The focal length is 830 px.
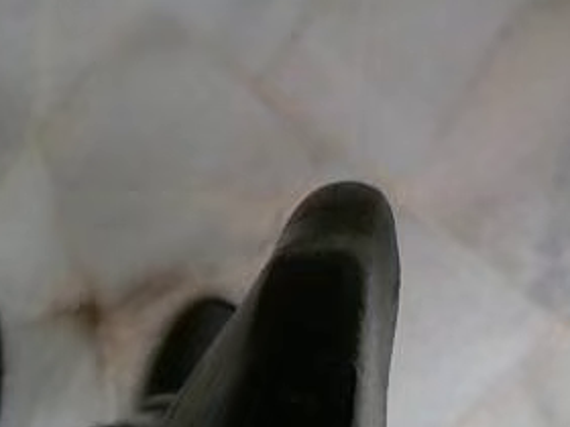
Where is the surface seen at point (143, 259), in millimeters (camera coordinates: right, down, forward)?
(-108, 35, 677)

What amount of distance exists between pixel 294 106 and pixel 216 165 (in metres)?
0.079

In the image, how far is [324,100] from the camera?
0.674 meters

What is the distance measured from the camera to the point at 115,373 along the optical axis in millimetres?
676

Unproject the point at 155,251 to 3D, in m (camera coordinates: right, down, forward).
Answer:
(-0.099, 0.028, 0.677)

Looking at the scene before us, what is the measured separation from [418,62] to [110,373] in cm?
34.9

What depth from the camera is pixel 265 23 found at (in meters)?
0.679

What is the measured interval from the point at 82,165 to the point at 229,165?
0.378ft

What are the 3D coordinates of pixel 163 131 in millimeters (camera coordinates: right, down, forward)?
(-95, -68, 680)

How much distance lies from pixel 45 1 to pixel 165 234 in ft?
0.704

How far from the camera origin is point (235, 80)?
678 millimetres

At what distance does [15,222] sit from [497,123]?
0.395 meters

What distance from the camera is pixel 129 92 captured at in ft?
2.238

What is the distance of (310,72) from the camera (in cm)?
67.5

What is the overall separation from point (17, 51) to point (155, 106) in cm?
11.8

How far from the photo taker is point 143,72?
2.238ft

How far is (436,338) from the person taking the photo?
0.659 m

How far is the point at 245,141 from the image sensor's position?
676 millimetres

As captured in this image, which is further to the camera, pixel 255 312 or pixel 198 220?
pixel 198 220
